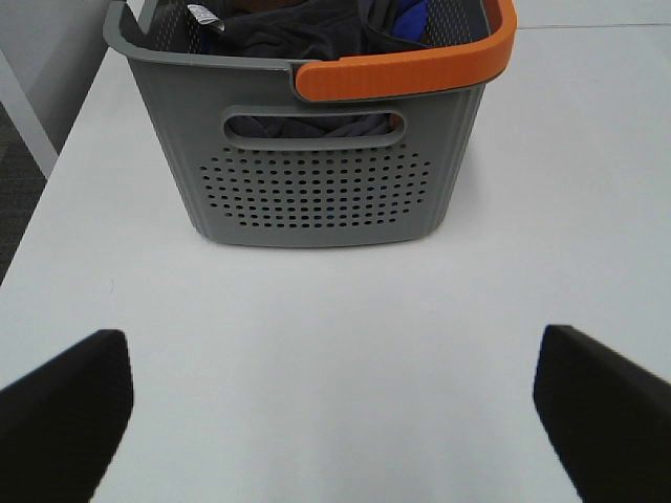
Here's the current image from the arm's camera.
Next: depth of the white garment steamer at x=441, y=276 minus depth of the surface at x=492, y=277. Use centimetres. Not in this picture.
What's the distance to the surface at x=33, y=409 from the camera position (centimetres)? 8.4
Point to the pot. Not in view.
Is the blue cloth at x=404, y=19 nearer the camera than the surface at x=299, y=312, or is it the reverse? surface at x=299, y=312
